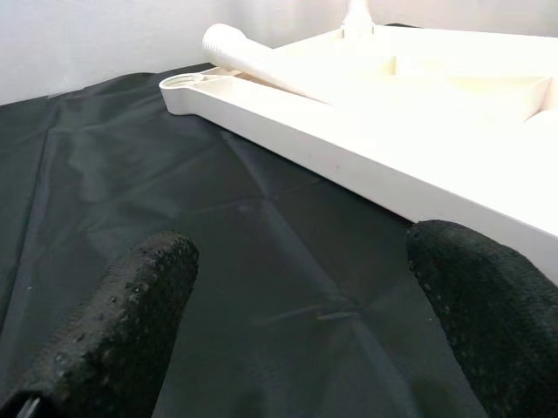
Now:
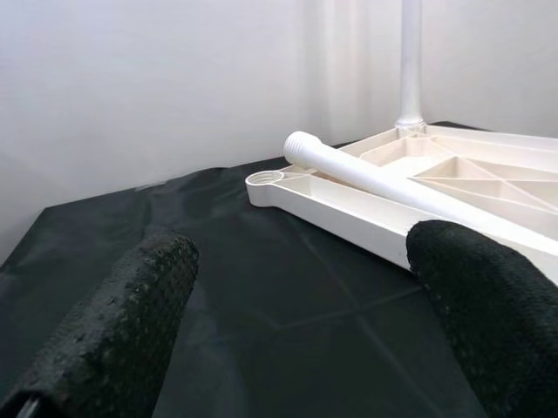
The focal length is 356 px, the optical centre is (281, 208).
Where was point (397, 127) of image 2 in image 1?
[342, 27]
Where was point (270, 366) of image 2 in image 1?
hidden
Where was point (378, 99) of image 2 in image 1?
out of view
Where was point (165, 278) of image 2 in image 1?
on the gripper
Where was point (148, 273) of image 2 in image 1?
on the gripper
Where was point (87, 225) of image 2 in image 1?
out of view
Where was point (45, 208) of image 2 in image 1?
out of view
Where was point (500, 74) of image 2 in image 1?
out of view
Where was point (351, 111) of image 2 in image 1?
[295, 10]
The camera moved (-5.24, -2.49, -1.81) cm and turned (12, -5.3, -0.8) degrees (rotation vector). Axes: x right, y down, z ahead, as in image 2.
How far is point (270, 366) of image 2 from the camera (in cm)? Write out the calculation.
In image 1: hidden, so can't triangulate
Depth by eye ~ 25.5 cm
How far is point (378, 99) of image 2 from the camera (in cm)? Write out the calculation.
In image 1: out of view, so can't triangulate
Depth by eye ~ 74.5 cm
